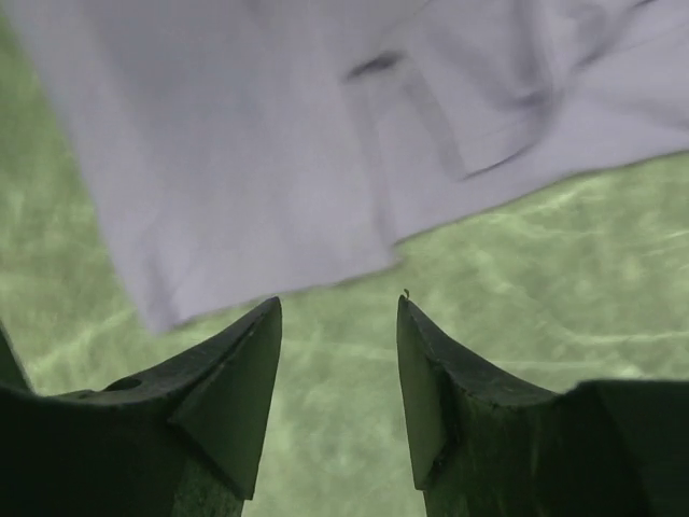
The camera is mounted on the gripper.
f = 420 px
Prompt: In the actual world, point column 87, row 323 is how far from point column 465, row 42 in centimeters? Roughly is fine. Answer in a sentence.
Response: As the crow flies, point column 87, row 323 to point column 465, row 42 is 33 cm.

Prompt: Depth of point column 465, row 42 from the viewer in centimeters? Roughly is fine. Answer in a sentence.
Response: In camera coordinates, point column 465, row 42 has a depth of 27 cm.

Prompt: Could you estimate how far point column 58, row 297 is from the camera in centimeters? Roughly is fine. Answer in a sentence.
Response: By my estimate, point column 58, row 297 is 30 cm from the camera.

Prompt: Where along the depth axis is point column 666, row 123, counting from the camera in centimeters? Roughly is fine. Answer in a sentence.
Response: Seen from the camera, point column 666, row 123 lies at a depth of 28 cm.

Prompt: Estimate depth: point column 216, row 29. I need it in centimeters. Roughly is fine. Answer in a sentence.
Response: The depth at point column 216, row 29 is 27 cm.

